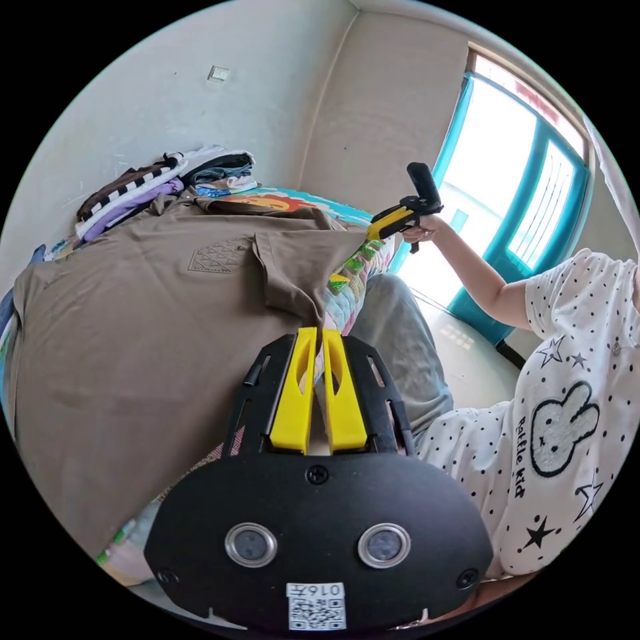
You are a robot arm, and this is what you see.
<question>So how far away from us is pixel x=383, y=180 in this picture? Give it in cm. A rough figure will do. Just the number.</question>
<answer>128</answer>
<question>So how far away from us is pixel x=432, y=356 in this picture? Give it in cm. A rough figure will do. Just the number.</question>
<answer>42</answer>
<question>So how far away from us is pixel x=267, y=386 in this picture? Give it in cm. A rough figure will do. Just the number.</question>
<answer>8</answer>
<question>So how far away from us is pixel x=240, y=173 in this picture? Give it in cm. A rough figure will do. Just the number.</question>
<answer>65</answer>
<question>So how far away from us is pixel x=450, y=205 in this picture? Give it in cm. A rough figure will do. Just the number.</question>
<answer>138</answer>
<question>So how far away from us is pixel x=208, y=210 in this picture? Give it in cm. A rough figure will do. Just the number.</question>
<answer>40</answer>
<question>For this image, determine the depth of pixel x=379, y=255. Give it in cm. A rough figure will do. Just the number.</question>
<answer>45</answer>
